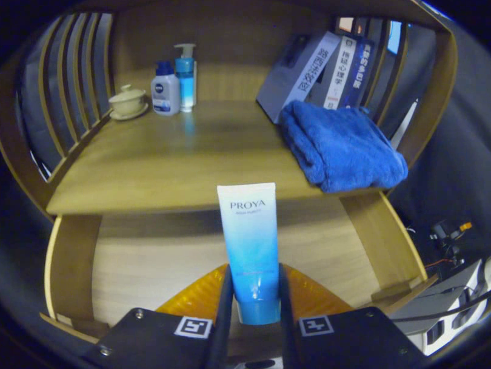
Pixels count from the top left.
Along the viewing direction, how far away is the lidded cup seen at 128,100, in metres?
The lidded cup seen at 128,100 is at a depth of 0.287 meters.
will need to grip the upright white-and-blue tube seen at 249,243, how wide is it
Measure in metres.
Measured across, the upright white-and-blue tube seen at 249,243 comes to 0.033 meters.
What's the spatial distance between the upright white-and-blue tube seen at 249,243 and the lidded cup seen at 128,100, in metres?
distance from the upright white-and-blue tube seen at 249,243 to the lidded cup seen at 128,100 is roughly 0.389 meters
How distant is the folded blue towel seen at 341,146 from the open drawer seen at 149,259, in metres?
From the open drawer seen at 149,259 to the folded blue towel seen at 341,146 it is 0.331 meters.
